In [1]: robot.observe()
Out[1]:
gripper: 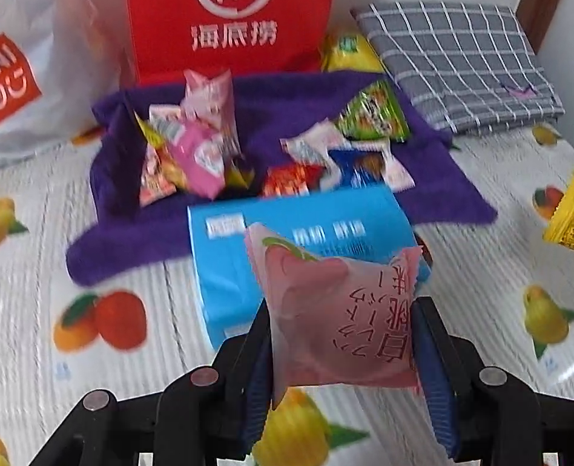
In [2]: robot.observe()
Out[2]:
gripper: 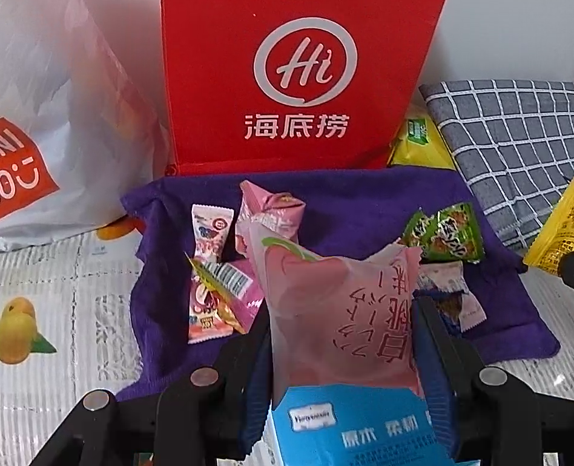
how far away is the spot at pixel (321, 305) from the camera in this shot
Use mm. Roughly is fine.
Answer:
113
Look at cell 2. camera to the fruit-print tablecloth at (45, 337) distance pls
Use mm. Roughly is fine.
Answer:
269
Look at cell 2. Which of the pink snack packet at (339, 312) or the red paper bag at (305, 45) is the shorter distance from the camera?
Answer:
pink snack packet
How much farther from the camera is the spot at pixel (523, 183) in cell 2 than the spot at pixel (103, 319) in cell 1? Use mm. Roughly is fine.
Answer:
136
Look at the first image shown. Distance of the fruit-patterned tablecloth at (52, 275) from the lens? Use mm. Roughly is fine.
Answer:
276
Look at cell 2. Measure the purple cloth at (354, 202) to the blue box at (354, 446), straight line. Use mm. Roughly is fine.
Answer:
256
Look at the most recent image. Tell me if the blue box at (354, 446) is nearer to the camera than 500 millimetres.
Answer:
yes
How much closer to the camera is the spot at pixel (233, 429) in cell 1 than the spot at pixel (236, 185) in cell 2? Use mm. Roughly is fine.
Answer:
291
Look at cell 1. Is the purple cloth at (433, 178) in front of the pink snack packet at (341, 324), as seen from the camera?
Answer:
no
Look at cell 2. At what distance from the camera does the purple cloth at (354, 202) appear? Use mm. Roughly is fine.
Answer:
391
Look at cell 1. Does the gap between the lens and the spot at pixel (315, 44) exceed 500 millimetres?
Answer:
no
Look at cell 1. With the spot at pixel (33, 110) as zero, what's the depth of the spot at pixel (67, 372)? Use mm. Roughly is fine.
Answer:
-79
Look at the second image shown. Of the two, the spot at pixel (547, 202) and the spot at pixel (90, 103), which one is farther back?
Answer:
spot at pixel (547, 202)
